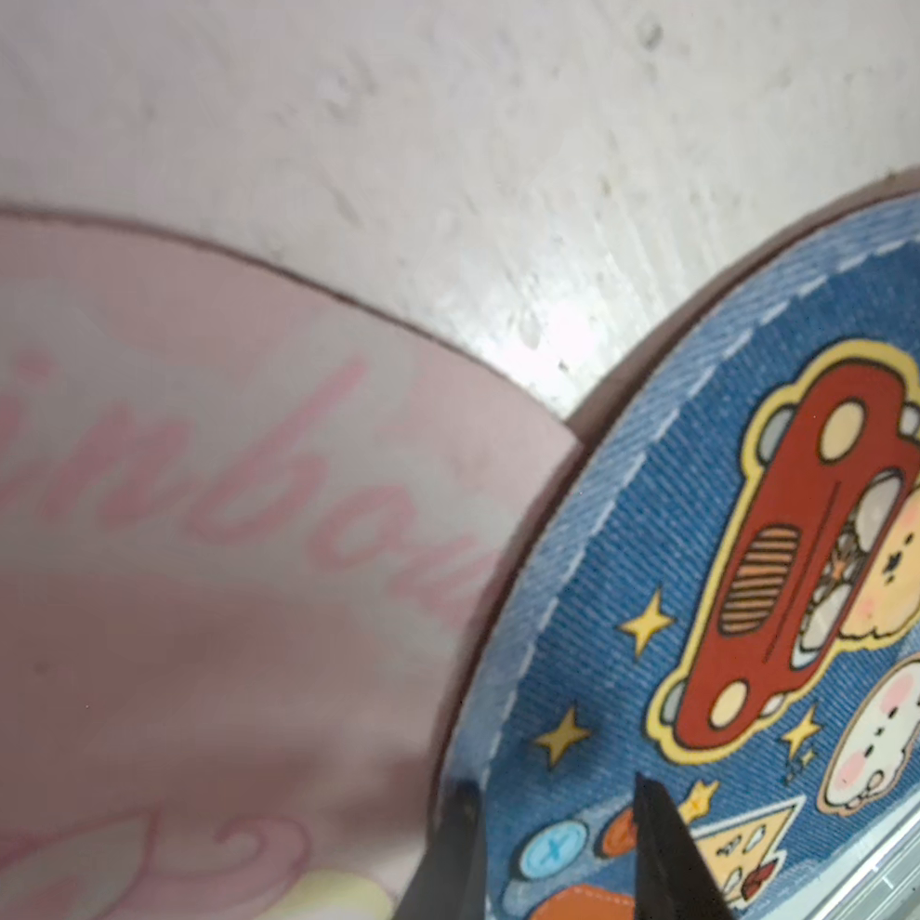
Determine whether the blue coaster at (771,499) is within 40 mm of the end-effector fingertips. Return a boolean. false
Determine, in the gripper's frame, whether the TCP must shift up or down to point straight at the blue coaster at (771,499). up
